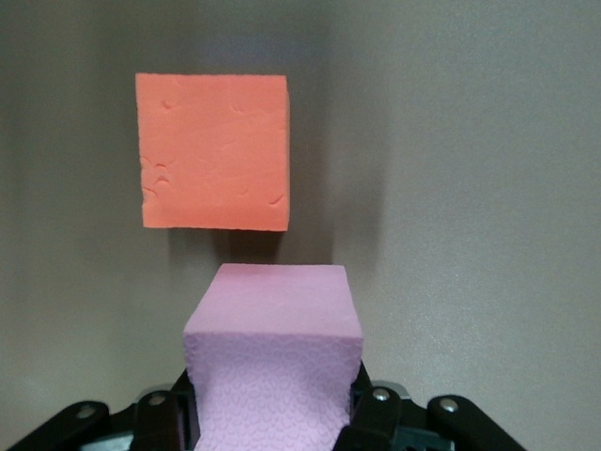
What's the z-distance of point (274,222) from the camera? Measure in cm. 15.2 cm
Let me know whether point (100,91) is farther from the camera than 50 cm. no
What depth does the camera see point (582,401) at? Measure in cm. 19.9 cm
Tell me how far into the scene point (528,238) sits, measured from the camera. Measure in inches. 7.6 in
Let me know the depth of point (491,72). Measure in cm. 18.5 cm
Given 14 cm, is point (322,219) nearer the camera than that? no
